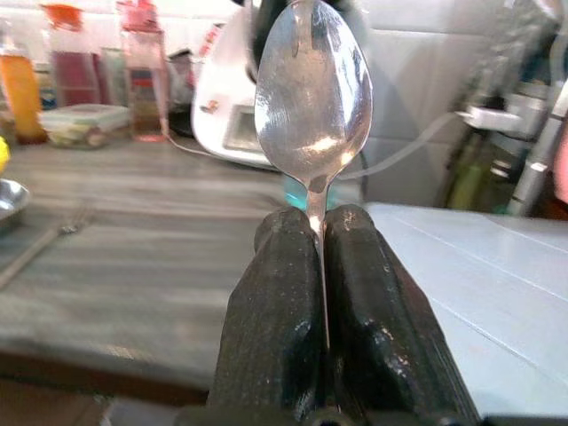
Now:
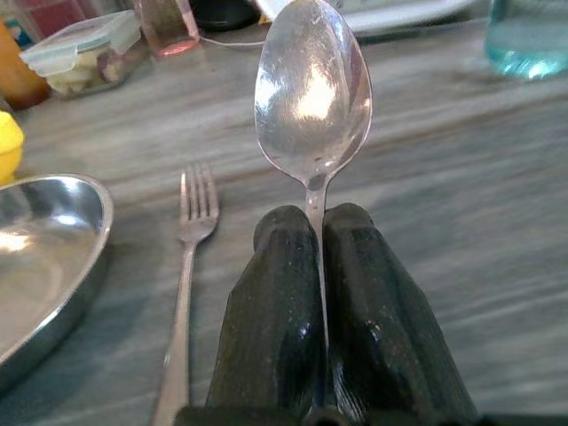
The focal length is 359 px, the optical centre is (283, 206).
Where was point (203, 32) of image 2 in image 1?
[174, 133]
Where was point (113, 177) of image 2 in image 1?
[49, 195]
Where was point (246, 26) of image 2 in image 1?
hidden
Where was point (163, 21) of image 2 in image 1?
[143, 120]
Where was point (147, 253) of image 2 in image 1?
[37, 229]
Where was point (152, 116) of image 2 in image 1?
[97, 172]
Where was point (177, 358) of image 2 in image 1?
[18, 265]
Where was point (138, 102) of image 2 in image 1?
[97, 162]
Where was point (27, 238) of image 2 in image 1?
out of view
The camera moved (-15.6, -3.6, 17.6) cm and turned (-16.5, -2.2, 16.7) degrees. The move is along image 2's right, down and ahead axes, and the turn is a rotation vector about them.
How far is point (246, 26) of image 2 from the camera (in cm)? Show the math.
In image 1: hidden, so can't triangulate
Depth by eye ≈ 51.8 cm
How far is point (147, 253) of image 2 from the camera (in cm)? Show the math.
In image 1: (37, 229)
Lens distortion: small
Corrected for the turn = (37, 229) rotated by (16.5, 2.2, -16.7) degrees = (59, 193)
Disparity in x = 59 - 147 = -88 px
Pixels from centre = 59 - 283 = -224 px
Depth = (focal length × move right - pixels from centre × move ahead) / disparity = (359 × (-15.6) - (-224) × 17.6) / (-88) = (-5600.4 - (-3942.4)) / (-88) = -1658 / (-88) = 18.8 cm
